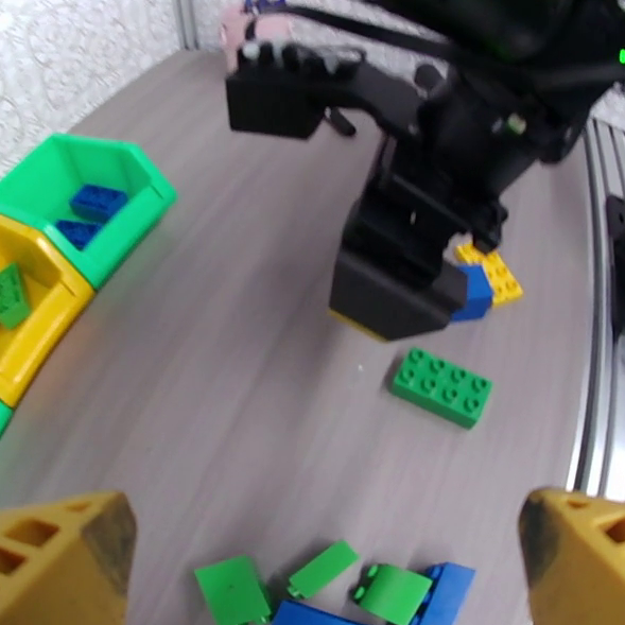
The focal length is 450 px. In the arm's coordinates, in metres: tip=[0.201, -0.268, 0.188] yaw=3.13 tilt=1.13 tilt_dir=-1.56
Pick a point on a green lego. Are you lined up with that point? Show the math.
Green lego: at (328, 566)
Going straight down, the gripper lands at: (328, 566)
Error right in the image ≈ 0.000 m
Error up in the image ≈ 0.000 m
Image right, in the arm's axes = (cos(yaw), sin(yaw)) = (cos(3.13), sin(3.13)) = (-1.000, 0.012)
Image up, in the arm's axes = (-sin(yaw), cos(yaw)) = (-0.012, -1.000)
Move = error right × image right + error up × image up = 0.000 × (-1.000, 0.012) + 0.000 × (-0.012, -1.000) = (0.000, 0.000) m
New position = tip + move = (0.201, -0.268) + (0.000, 0.000) = (0.201, -0.268) m
Distance to move = √(0.000² + 0.000²) = 0.000 m
Lined up (within 0.02 m)? 0.000 < 0.02, so yes
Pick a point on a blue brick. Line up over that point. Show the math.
Blue brick: at (298, 621)
Going straight down, the gripper lands at: (328, 566)
Error right in the image ≈ -0.017 m
Error up in the image ≈ -0.033 m
Image right, in the arm's axes = (cos(yaw), sin(yaw)) = (cos(3.13), sin(3.13)) = (-1.000, 0.012)
Image up, in the arm's axes = (-sin(yaw), cos(yaw)) = (-0.012, -1.000)
Move = error right × image right + error up × image up = -0.017 × (-1.000, 0.012) + (-0.033) × (-0.012, -1.000) = (0.017, 0.033) m
New position = tip + move = (0.201, -0.268) + (0.017, 0.033) = (0.218, -0.235) m
Distance to move = √(0.017² + 0.033²) = 0.037 m
Lined up to begin with (within 0.02 m)? 0.037 ≥ 0.02, so no
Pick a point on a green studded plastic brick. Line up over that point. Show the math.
Green studded plastic brick: at (434, 384)
Going straight down, the gripper lands at: (328, 566)
Error right in the image ≈ 0.070 m
Error up in the image ≈ 0.115 m
Image right, in the arm's axes = (cos(yaw), sin(yaw)) = (cos(3.13), sin(3.13)) = (-1.000, 0.012)
Image up, in the arm's axes = (-sin(yaw), cos(yaw)) = (-0.012, -1.000)
Move = error right × image right + error up × image up = 0.070 × (-1.000, 0.012) + 0.115 × (-0.012, -1.000) = (-0.071, -0.114) m
New position = tip + move = (0.201, -0.268) + (-0.071, -0.114) = (0.130, -0.382) m
Distance to move = √((-0.071)² + (-0.114)²) = 0.134 m
Lined up to begin with (within 0.02 m)? 0.134 ≥ 0.02, so no
